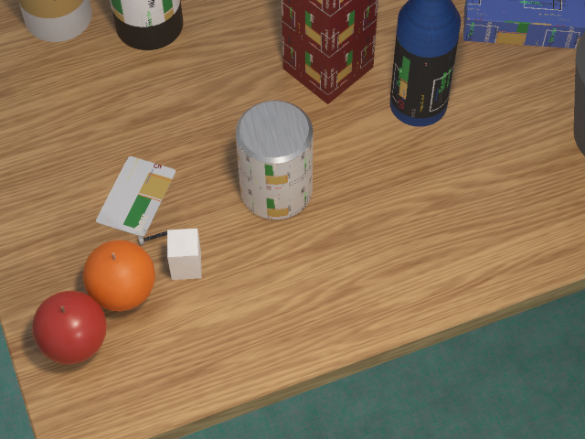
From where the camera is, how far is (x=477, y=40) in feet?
4.50

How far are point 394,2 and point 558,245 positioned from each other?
352 mm

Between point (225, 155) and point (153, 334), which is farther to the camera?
point (225, 155)

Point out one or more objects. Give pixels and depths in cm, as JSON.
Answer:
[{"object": "block", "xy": [184, 253], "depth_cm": 118.4}]

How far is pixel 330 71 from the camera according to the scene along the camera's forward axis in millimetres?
1286

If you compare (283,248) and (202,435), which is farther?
(202,435)

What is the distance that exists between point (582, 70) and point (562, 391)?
94.6cm

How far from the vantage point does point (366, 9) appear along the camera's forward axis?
4.121 feet

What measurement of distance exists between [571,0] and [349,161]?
12.21 inches

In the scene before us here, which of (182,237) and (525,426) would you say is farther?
(525,426)

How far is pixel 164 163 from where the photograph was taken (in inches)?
50.98

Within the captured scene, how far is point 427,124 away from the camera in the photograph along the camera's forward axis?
131.5 cm

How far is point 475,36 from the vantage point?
1.37 meters

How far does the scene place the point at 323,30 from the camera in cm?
123.7

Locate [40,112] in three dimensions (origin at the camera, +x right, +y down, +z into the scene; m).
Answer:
(-0.270, -0.115, 1.331)

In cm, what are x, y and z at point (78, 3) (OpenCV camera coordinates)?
(-23.3, -23.5, 134.9)

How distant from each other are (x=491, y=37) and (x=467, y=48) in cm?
2.8

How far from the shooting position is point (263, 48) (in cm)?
137.3
